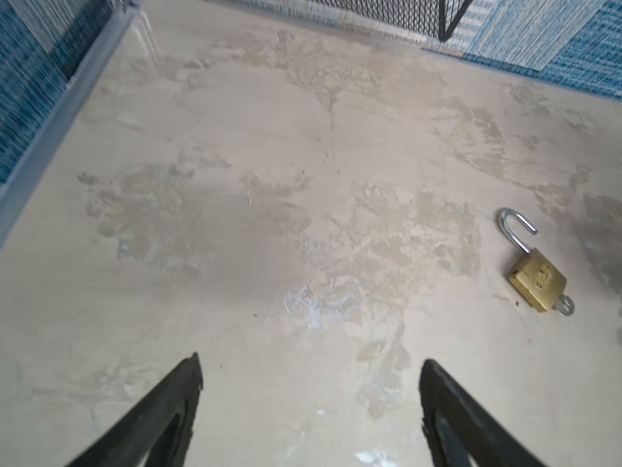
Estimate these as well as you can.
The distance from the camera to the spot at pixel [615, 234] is 0.31 meters.
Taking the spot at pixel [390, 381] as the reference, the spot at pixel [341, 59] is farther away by 0.12 meters.
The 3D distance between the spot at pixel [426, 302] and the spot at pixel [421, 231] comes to 0.07 meters.
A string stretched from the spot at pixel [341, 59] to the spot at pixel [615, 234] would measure 0.38 meters.
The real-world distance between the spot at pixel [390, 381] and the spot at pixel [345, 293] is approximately 0.07 meters.
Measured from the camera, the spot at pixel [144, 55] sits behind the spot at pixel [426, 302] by 0.05 meters.
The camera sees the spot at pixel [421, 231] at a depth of 0.27 meters.
